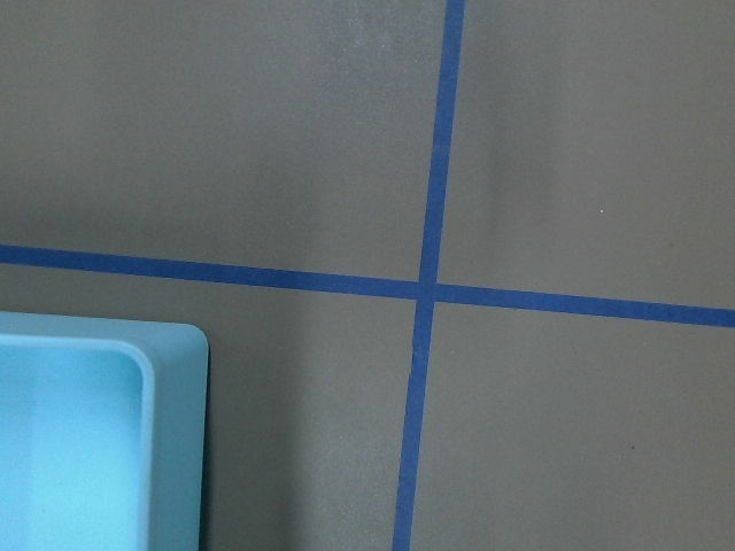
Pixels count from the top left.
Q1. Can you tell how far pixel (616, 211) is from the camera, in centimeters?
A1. 29.9 cm

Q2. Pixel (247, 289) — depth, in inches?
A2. 11.7 in

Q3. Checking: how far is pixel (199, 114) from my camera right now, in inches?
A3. 11.5 in

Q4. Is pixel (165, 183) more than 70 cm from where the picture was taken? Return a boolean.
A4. False

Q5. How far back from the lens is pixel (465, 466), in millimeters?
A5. 304 mm

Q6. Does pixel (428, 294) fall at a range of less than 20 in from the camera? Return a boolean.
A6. True

